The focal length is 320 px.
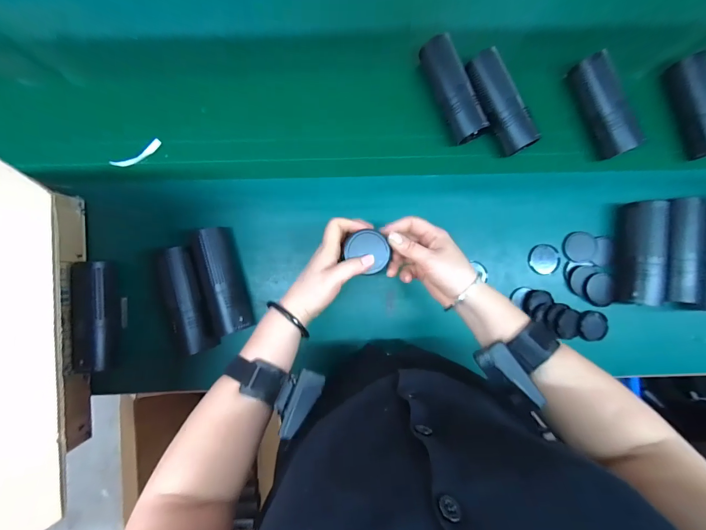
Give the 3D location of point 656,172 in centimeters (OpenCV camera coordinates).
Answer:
(63.4, -19.2, 66.9)

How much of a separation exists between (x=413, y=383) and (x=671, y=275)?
18.97 inches

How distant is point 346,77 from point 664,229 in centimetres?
62.2

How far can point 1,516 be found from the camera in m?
0.356

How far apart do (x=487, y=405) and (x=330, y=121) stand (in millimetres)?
624

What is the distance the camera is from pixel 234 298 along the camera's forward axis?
49.8cm

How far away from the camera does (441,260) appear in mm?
356

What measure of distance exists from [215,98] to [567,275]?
77.3 cm

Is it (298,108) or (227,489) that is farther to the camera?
(298,108)

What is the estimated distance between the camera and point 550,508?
15.6 centimetres

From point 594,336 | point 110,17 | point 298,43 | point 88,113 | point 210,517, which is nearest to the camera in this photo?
point 210,517

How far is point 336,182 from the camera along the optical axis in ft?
1.799

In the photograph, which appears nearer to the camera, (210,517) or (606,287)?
(210,517)

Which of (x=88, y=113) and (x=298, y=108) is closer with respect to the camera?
(x=298, y=108)

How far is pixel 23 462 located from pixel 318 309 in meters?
0.405

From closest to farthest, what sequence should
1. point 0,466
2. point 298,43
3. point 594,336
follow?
1. point 0,466
2. point 594,336
3. point 298,43

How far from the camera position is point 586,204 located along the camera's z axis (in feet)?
1.823

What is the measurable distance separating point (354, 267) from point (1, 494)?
47.2 cm

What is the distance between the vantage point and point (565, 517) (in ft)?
0.499

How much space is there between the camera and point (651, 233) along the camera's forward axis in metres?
0.492

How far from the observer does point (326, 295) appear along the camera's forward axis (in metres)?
0.350

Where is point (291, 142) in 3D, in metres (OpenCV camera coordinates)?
(-0.134, -0.266, 0.698)

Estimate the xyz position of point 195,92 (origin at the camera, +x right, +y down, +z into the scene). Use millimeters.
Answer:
(-343, -376, 699)
